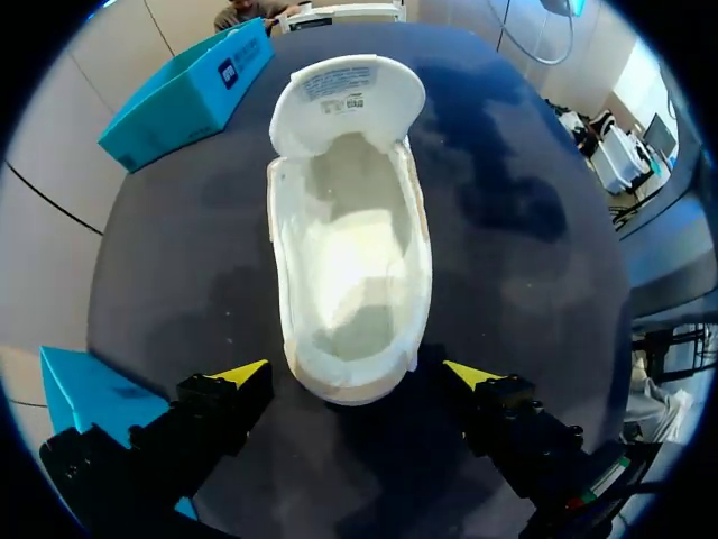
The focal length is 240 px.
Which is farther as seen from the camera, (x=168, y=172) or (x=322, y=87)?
(x=168, y=172)

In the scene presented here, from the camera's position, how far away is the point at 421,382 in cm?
18.3

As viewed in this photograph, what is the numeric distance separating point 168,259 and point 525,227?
43.5 cm

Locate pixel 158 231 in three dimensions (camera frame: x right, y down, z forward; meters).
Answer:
(-0.291, -0.064, 0.254)

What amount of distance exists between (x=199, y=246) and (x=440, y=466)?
35.0cm

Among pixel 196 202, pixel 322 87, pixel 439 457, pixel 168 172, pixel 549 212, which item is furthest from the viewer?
pixel 168 172

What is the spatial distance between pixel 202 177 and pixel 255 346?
0.254 meters

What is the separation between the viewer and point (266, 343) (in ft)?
0.662

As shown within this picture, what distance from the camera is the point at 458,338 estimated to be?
0.190 m

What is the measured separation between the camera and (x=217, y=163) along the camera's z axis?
0.903 feet

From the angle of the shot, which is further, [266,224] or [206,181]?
[206,181]

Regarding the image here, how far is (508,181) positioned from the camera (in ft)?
0.753

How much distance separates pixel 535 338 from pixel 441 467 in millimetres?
154

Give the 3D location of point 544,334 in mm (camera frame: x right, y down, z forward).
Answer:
(191, 60, 180)

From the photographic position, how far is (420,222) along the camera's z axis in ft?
0.390

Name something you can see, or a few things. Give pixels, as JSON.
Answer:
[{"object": "shoe", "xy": [349, 258]}]

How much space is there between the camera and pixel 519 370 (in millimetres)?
174

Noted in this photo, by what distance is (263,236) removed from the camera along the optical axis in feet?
0.760
